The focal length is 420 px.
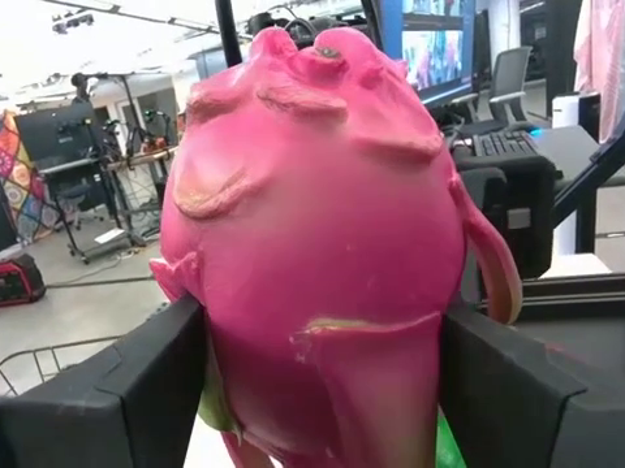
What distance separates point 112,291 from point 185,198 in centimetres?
335.0

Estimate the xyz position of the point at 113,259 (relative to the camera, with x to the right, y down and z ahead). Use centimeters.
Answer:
(-183.2, 23.4, 373.8)

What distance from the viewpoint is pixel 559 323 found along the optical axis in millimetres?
543

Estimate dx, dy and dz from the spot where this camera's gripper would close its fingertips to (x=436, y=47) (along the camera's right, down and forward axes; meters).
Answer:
(0.292, -0.465, 0.919)

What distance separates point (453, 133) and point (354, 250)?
46.81 inches

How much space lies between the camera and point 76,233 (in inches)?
170.15

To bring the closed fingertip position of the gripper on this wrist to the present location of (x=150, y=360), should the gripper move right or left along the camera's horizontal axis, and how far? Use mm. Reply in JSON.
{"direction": "left", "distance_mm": 27}

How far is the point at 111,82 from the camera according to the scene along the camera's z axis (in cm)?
447.7

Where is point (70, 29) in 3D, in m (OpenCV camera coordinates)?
(-2.648, -2.253, 4.396)

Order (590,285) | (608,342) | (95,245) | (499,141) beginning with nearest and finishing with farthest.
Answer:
1. (608,342)
2. (590,285)
3. (499,141)
4. (95,245)

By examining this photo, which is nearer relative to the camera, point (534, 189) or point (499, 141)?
point (534, 189)

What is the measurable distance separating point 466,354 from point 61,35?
5.562m

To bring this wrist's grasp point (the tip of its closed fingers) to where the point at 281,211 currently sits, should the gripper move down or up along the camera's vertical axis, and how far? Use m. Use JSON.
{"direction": "up", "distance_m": 0.025}

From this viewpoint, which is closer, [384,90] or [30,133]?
[384,90]

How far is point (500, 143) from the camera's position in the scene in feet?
3.649

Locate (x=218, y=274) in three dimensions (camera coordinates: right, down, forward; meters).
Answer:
(-0.020, 0.009, 0.087)

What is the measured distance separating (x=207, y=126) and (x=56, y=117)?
4.218 meters

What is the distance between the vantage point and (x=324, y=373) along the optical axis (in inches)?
3.27

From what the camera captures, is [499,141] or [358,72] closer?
[358,72]

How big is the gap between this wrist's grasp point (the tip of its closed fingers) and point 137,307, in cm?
290.7

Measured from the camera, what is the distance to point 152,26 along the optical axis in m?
4.757

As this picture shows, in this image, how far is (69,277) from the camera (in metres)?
3.494

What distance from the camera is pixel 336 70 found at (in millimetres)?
94

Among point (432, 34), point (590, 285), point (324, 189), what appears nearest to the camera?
point (324, 189)

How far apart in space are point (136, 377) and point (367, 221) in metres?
0.049

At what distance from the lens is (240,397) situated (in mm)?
93

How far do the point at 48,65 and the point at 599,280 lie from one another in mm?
5380
